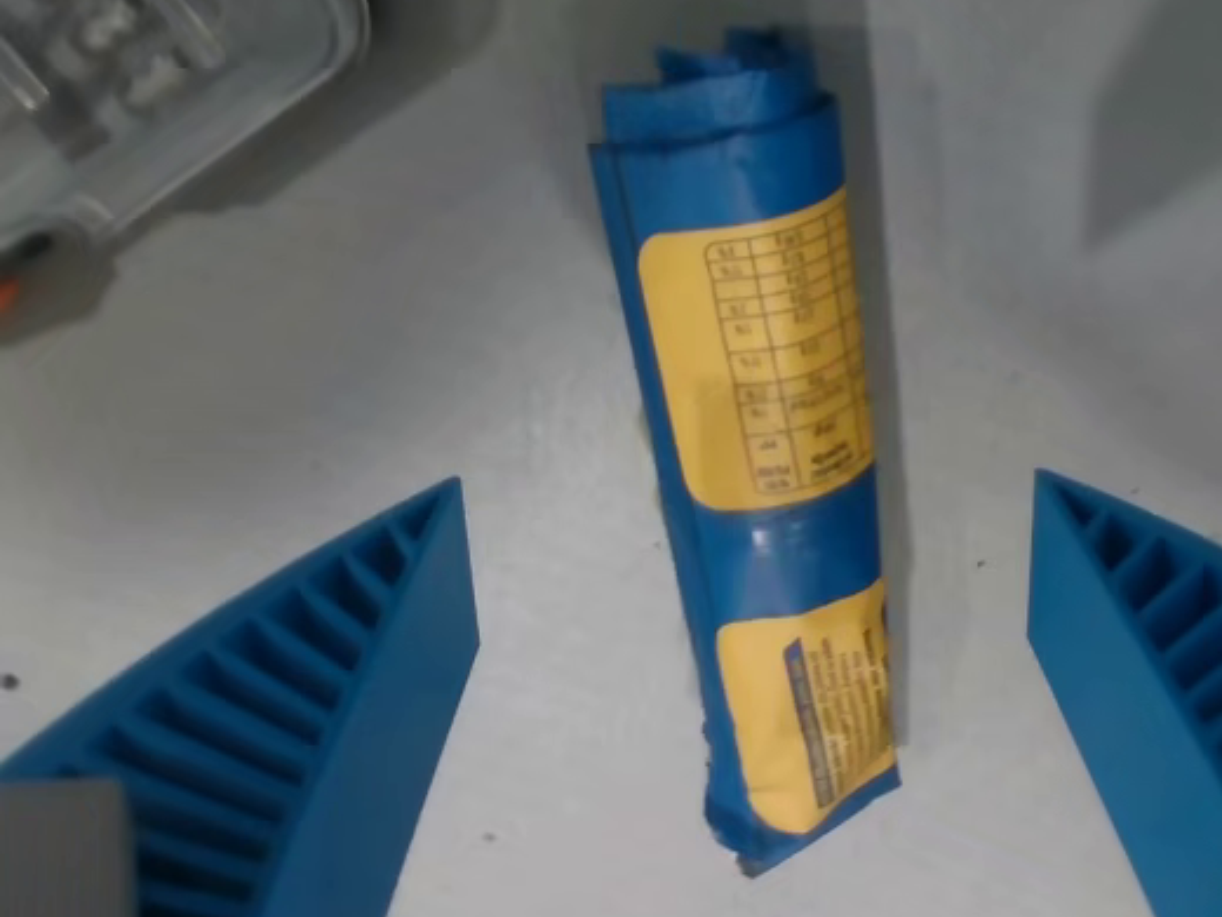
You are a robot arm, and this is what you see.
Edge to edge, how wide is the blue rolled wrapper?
3.7 centimeters

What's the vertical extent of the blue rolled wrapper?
2.9 centimeters

